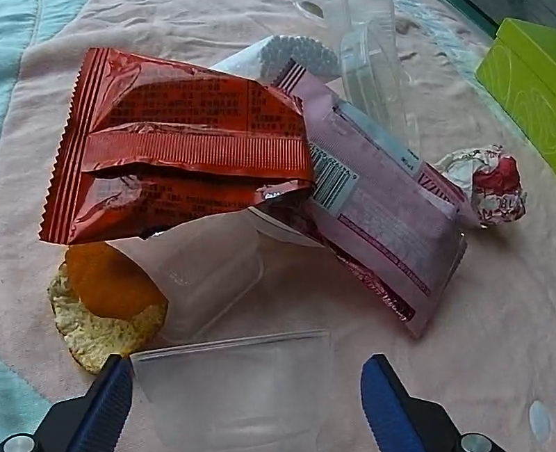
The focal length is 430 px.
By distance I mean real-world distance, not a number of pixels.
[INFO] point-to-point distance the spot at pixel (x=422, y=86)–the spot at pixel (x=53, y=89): 30.7 cm.
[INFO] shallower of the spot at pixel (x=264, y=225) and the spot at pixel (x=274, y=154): The spot at pixel (x=274, y=154).
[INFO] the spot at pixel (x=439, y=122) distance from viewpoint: 33.5 cm.
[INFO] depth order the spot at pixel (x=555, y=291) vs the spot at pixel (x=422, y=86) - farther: The spot at pixel (x=422, y=86).
